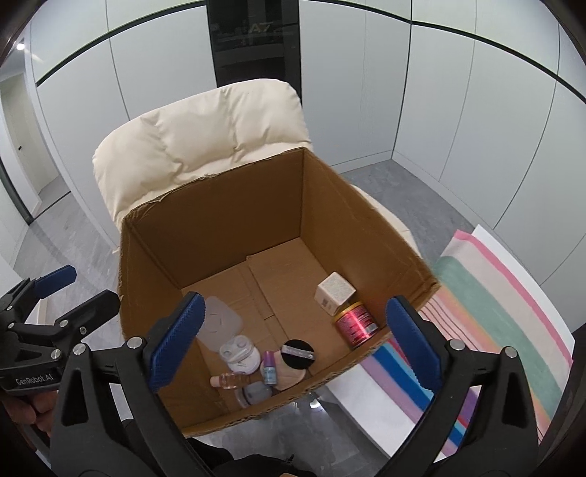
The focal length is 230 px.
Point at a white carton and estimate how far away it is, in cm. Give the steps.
Location: (335, 292)
Endpoints: (321, 281), (344, 303)
Size in the image = √((344 - 321)² + (303 - 281)²) = 32 px
Physical size ≈ 5.2 cm
Depth = focal length × physical size / size in the image = 230 × 5.2 / 32 = 37.4 cm
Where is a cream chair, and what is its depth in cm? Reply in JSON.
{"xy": [220, 132], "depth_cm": 46.0}
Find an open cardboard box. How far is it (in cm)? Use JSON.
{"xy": [330, 206], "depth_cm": 33.8}
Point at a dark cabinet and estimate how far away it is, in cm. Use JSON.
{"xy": [253, 40], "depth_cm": 63.9}
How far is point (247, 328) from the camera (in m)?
0.361
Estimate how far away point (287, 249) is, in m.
0.470
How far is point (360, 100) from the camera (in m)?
1.052
